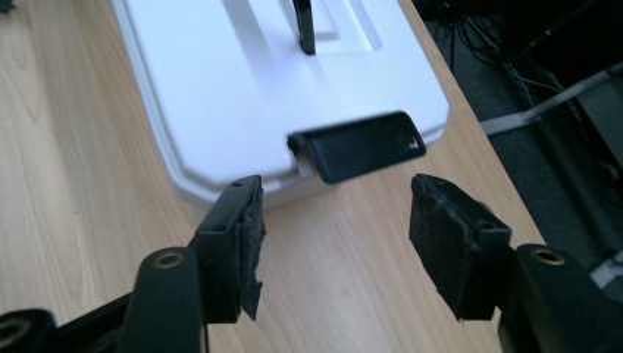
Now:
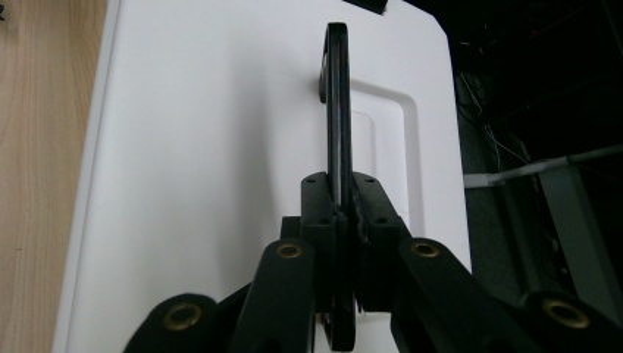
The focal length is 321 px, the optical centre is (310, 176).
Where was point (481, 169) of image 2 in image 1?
[512, 110]
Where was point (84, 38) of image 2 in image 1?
[90, 16]
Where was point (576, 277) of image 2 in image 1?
out of view
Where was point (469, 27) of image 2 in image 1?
out of view
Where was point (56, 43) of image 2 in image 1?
[66, 24]
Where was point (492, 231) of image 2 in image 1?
[539, 170]
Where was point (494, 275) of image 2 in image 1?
[552, 215]
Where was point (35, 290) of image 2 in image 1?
[99, 248]
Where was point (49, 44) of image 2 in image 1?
[59, 27]
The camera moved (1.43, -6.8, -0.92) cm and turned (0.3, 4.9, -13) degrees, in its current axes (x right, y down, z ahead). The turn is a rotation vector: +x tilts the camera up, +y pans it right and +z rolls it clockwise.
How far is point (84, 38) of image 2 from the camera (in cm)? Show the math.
Match in image 1: (90, 16)
Lens distortion: small
Corrected for the turn = (90, 16) rotated by (-0.3, -4.9, 13) degrees = (93, -43)
Shift in y = -43 − 38 = -81 px
Pixels from centre = -43 − 176 = -219 px
Depth = (focal length × move down − pixels from centre × move ahead) / shift = (321 × (-6.8) − (-219) × (-0.92)) / (-81) = (-2182.8 − 201.48) / (-81) = -2384.28 / (-81) = 29.4 cm
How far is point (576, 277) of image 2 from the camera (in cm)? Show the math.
Match in image 1: out of view, so can't triangulate
Depth by eye ≈ 138.3 cm
